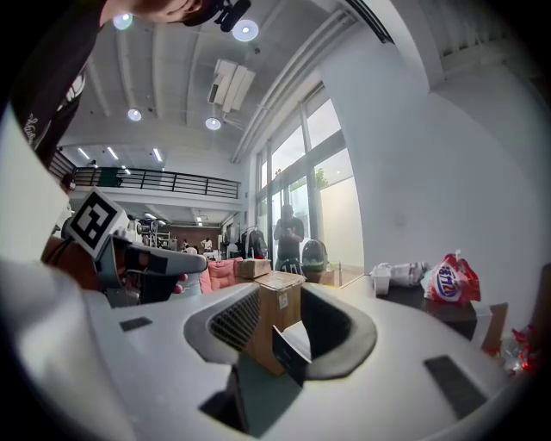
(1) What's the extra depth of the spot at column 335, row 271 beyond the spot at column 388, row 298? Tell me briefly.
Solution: By about 3.9 ft.
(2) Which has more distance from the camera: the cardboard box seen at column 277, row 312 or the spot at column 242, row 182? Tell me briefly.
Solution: It would be the spot at column 242, row 182.
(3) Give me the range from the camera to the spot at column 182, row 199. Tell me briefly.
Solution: Depth: 12.0 ft.
